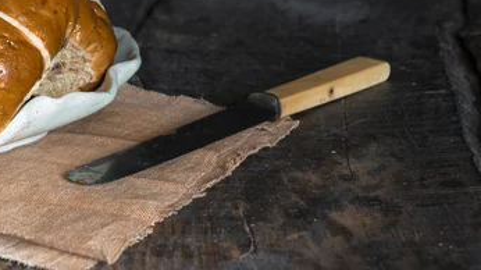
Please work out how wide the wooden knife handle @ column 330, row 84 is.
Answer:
1.6 cm
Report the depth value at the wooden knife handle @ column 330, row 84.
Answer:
85.4 cm
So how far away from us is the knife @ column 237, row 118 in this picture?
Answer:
79.5 cm
